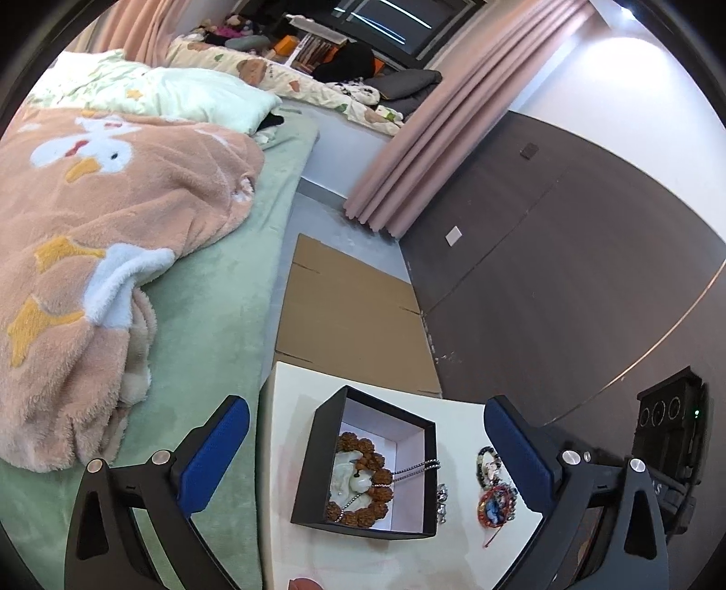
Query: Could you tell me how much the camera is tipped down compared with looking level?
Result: 33°
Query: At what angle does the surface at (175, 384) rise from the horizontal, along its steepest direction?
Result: 0°
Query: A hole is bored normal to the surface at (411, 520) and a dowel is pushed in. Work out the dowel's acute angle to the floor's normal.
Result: 88°
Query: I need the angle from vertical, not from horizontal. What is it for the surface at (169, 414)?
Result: 88°
